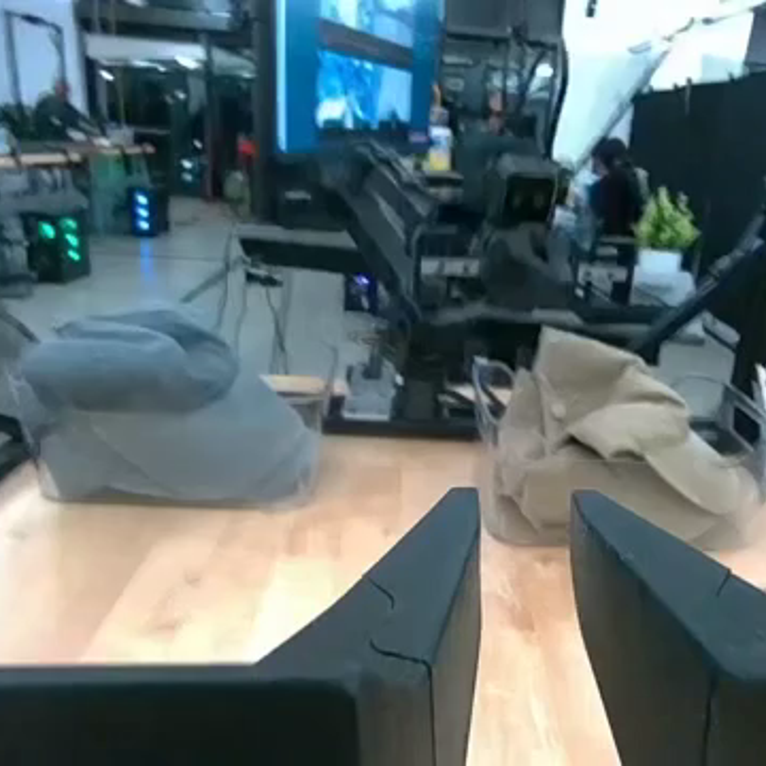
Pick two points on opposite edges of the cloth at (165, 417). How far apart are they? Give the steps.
True size ≈ 17.0 cm
Edges: (165, 311), (165, 501)
Size in the image = 501 - 311 = 190 px
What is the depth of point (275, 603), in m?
0.476
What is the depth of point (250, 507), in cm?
59.2
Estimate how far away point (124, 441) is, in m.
0.556
